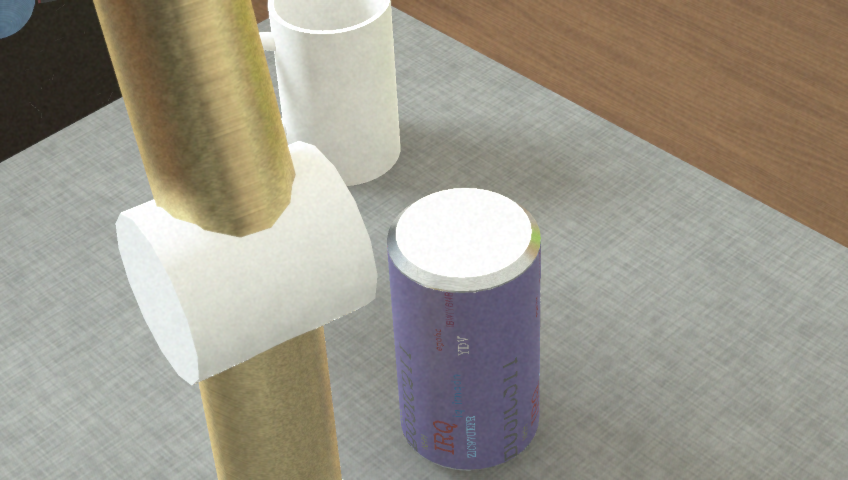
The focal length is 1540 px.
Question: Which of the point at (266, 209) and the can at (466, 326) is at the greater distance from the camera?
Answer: can at (466, 326)

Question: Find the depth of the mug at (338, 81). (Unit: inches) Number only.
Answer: 32.6

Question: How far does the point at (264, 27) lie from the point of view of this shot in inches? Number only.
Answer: 39.5

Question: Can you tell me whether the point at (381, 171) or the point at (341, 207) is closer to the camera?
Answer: point at (341, 207)

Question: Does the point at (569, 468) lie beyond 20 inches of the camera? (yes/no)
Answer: yes

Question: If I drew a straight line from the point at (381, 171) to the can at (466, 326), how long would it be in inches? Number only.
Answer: 9.8

